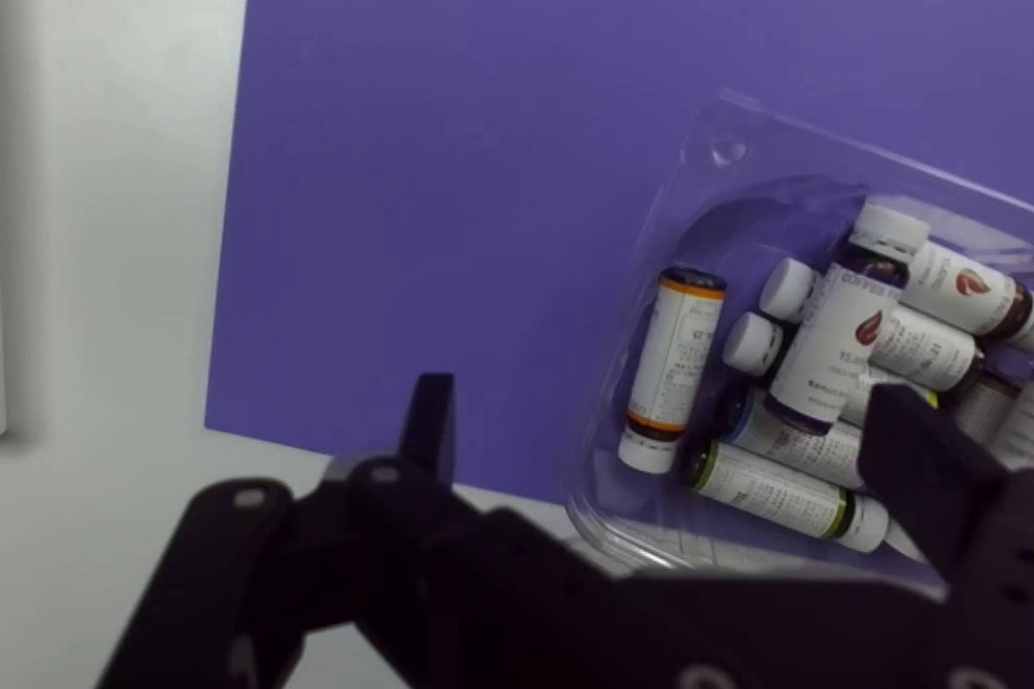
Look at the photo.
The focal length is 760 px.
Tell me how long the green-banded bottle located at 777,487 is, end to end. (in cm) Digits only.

7.8

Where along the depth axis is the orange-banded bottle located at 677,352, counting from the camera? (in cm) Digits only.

27.8

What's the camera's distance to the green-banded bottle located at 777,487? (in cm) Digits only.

28.8

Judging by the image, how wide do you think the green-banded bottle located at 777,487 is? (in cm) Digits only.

2.1

